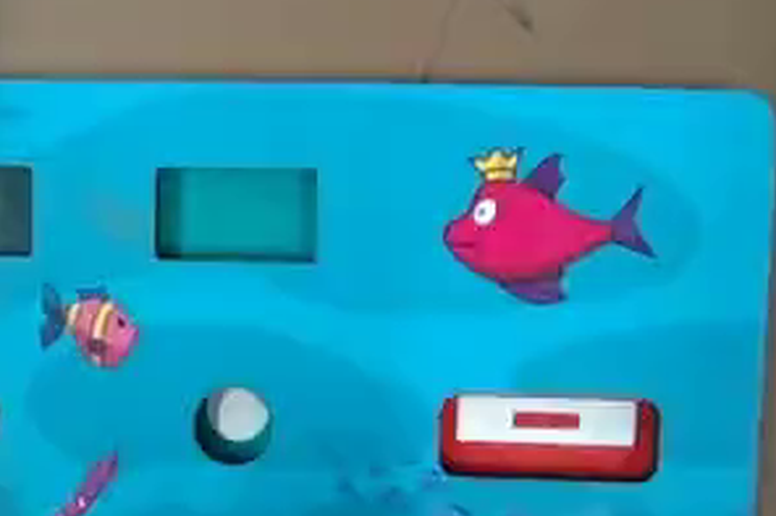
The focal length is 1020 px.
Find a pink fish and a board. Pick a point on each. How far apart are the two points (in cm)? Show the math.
Pink fish: pixel (100, 328), depth ≈ 15.8 cm
Board: pixel (397, 354), depth ≈ 15.5 cm
Offset in the image plane ≈ 4.6 cm
Depth offset = 15.8 - 15.5 = 0.3 cm
Total distance = √(offset in the image plane² + depth offset²) = √(4.6² + 0.3²) = 4.6 cm
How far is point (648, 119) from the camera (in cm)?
14.9
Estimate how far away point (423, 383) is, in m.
0.155
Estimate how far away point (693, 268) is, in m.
0.151
